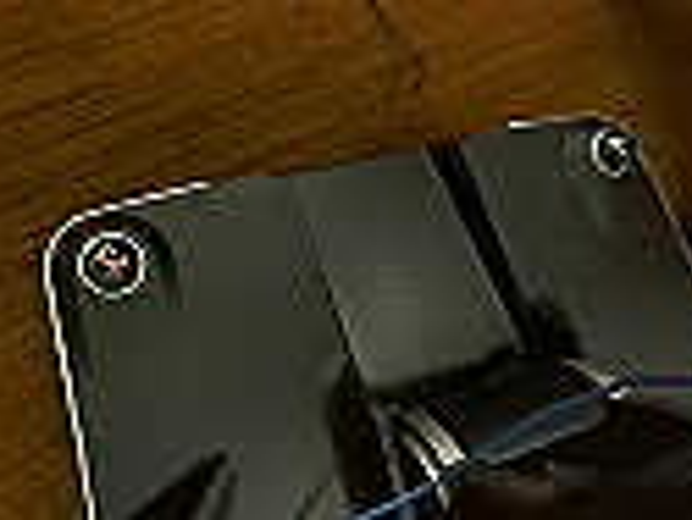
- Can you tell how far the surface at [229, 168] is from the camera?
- Around 580mm.
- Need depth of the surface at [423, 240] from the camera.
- I'd say 539mm.
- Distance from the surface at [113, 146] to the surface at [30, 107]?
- Best guess: 147mm.
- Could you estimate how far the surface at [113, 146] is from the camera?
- Close to 585mm.
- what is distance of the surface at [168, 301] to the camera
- That's 417mm.
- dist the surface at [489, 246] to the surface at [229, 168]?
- About 303mm apart.
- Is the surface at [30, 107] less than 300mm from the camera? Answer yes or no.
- No
